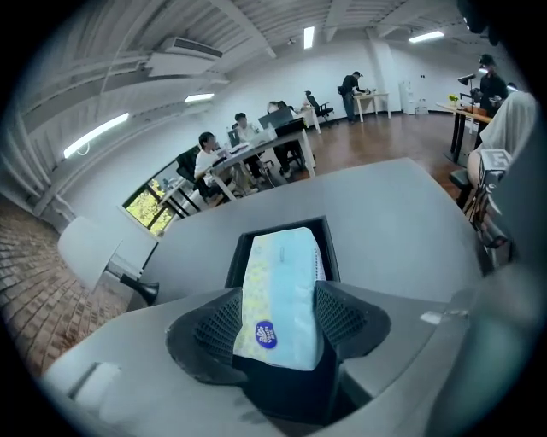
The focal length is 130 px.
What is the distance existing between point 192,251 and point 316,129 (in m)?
3.631

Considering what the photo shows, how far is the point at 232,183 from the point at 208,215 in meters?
1.476

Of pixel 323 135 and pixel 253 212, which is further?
pixel 323 135

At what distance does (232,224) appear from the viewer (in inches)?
15.87

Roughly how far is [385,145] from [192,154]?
9.808ft

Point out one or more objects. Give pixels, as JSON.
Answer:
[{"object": "box", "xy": [237, 259]}, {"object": "pack", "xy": [281, 294]}]

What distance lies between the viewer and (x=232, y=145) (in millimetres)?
1414

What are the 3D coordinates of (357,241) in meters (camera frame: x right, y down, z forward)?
(0.147, 0.038, 0.203)

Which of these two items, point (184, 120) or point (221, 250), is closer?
point (221, 250)

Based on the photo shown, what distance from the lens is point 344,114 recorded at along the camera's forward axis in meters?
2.575

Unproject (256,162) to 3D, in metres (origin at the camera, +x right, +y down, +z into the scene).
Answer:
(-0.285, -0.926, 1.981)

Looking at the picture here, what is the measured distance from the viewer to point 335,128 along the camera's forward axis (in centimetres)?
255.7

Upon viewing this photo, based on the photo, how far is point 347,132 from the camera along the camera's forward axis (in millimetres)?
2143

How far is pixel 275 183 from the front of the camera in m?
1.867

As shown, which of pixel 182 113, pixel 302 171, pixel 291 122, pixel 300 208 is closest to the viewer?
pixel 300 208

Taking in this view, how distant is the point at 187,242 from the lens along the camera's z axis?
1.509 ft

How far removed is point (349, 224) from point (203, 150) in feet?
6.291

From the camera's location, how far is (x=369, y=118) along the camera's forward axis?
2330 millimetres
